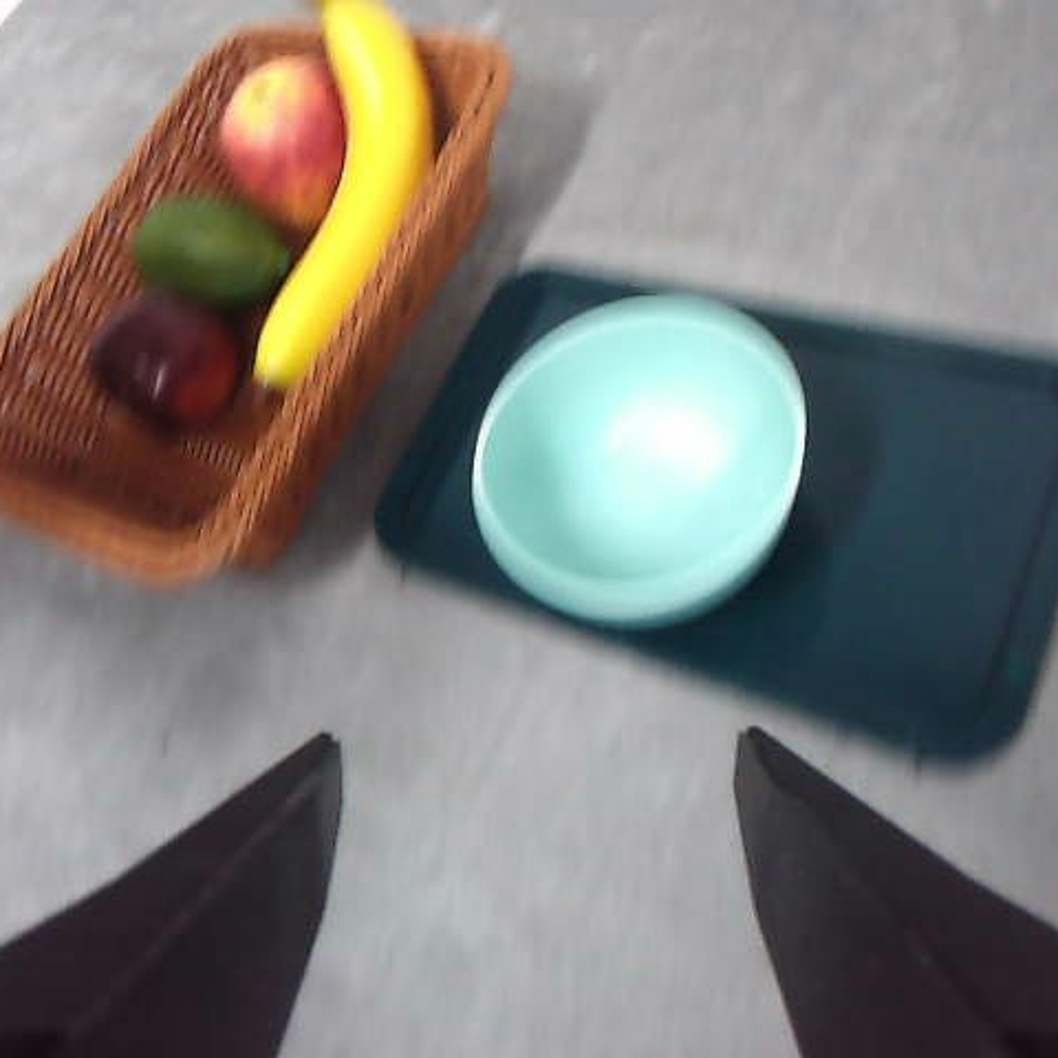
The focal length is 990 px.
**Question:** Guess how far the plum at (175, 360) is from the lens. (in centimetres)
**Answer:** Maybe 45.7 cm.

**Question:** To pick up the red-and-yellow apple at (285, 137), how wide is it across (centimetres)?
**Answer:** About 6.3 cm, judging by the image.

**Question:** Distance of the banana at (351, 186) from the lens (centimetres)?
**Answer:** Roughly 47.1 cm.

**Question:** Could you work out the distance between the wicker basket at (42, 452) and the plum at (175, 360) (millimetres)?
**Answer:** roughly 97 mm

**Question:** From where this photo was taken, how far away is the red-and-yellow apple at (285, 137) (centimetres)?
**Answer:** Around 47.9 cm.

